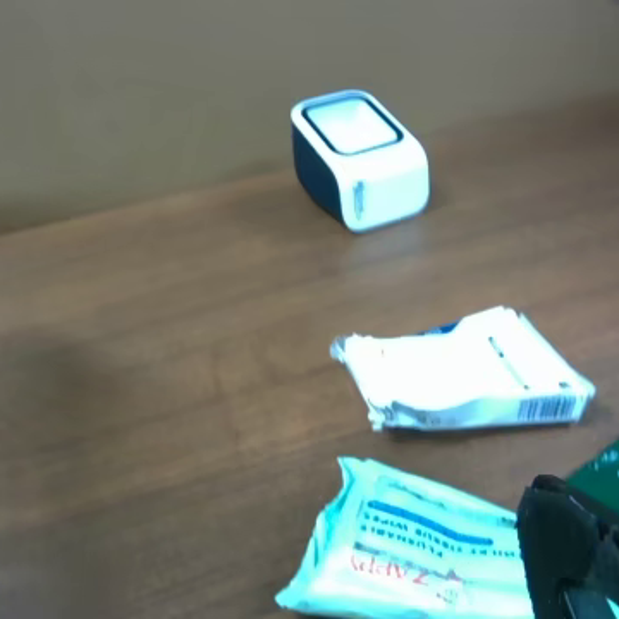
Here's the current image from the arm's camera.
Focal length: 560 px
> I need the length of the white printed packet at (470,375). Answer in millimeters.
119
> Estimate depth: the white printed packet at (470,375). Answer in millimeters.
310
